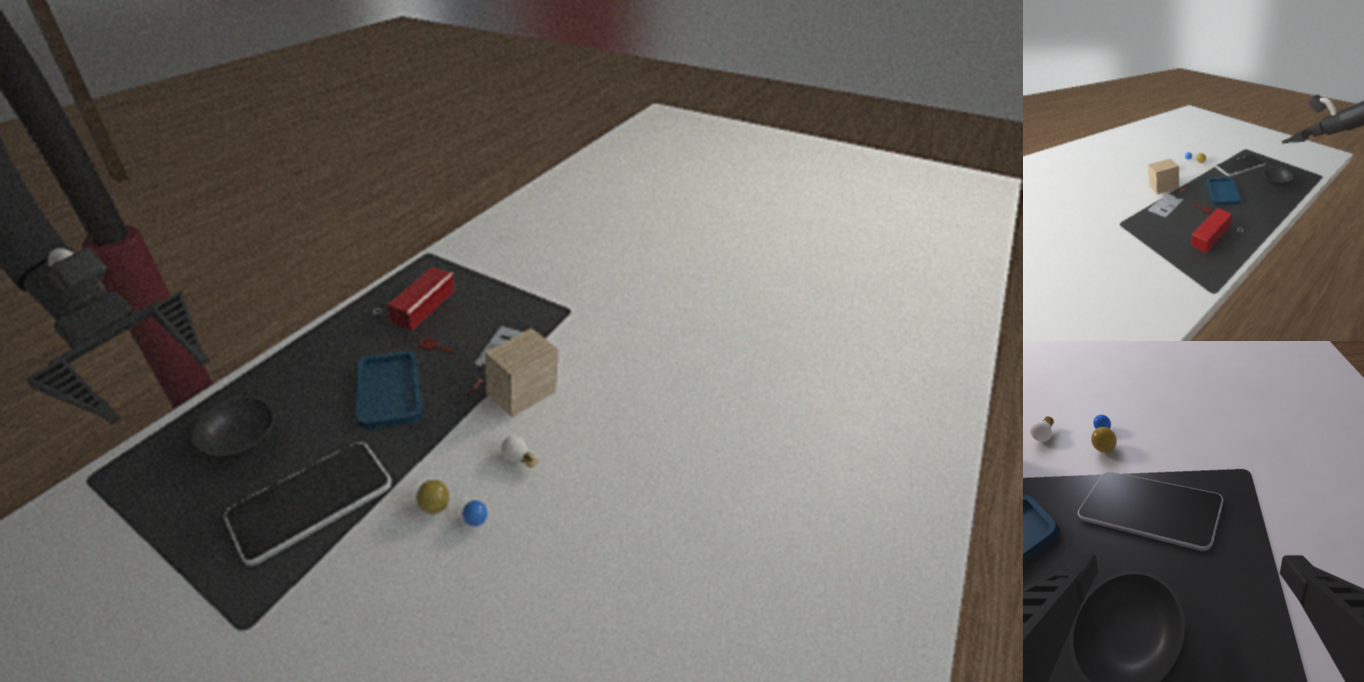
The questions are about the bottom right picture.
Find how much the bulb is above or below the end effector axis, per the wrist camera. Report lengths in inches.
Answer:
Up by 2 inches
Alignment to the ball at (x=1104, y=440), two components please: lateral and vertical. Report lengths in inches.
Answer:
Left by 4 inches / up by 2 inches
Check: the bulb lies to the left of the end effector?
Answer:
Yep
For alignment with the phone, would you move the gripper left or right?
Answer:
Left
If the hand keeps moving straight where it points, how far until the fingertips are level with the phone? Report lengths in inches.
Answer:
6 inches
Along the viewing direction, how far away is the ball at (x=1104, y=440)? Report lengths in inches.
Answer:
13 inches
